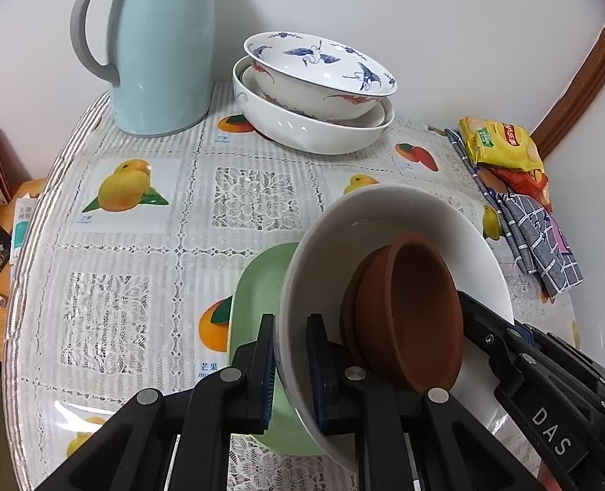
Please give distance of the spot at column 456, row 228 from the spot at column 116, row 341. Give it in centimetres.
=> 22.6
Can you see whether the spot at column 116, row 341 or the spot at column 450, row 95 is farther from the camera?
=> spot at column 450, row 95
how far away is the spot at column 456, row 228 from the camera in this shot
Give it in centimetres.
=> 12.2
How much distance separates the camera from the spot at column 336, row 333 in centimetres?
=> 11.1
